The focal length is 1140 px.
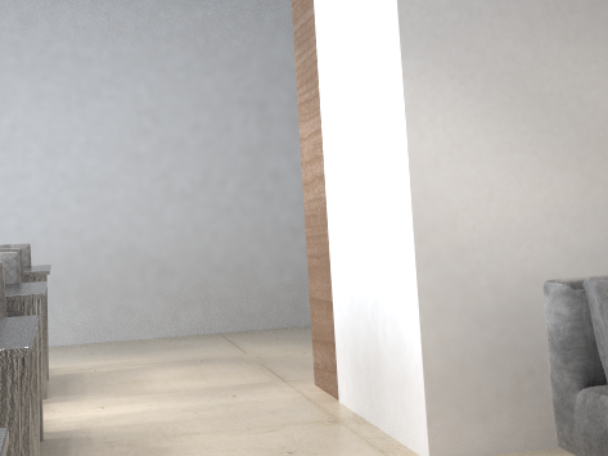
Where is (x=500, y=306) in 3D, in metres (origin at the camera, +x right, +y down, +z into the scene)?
(0.68, 0.27, 4.03)

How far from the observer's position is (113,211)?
27.0 feet

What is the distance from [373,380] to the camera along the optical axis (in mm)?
4621

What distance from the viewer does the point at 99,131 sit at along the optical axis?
26.9ft

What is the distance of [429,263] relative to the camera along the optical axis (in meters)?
3.97

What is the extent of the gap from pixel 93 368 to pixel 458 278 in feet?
11.3

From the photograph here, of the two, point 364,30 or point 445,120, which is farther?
point 364,30

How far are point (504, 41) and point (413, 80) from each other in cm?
37

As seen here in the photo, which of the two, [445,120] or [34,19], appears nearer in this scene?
[445,120]

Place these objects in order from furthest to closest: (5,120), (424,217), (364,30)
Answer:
(5,120), (364,30), (424,217)

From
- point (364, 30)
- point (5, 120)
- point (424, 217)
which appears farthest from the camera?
point (5, 120)

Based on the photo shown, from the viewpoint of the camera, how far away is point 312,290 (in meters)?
5.66

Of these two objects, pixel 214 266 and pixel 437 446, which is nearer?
pixel 437 446

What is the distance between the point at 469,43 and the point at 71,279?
4843mm

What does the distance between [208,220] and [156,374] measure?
211 centimetres

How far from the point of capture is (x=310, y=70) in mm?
5392

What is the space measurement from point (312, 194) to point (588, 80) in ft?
5.81

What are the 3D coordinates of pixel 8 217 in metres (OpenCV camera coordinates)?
(-2.10, -0.07, 8.08)

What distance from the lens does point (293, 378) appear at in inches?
237

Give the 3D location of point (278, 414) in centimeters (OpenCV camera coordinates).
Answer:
(-11, 79, 502)

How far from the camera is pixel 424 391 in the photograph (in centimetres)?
397

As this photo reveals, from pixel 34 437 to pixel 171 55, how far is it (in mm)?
4692

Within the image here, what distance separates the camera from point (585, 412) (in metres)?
3.24
